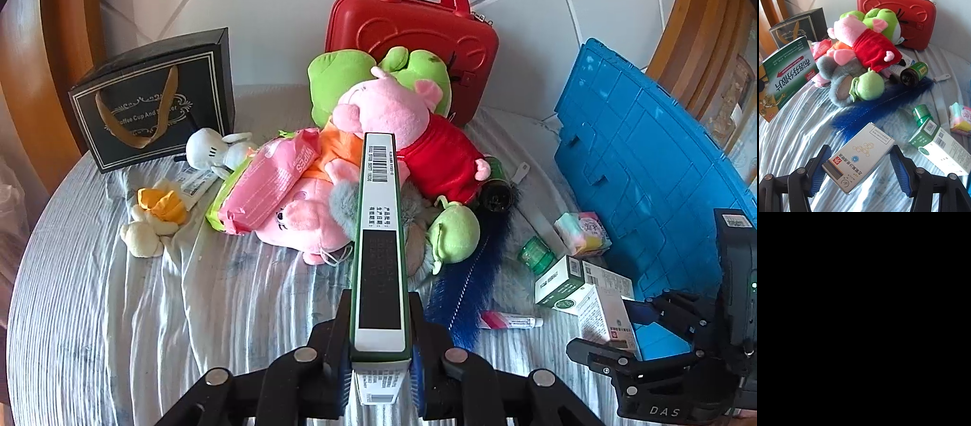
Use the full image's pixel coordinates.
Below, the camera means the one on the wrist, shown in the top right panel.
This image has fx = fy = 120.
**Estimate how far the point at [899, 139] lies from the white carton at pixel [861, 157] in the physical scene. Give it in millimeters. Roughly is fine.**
182 millimetres

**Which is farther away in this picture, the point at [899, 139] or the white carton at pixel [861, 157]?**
the point at [899, 139]

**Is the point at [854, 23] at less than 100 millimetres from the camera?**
nope

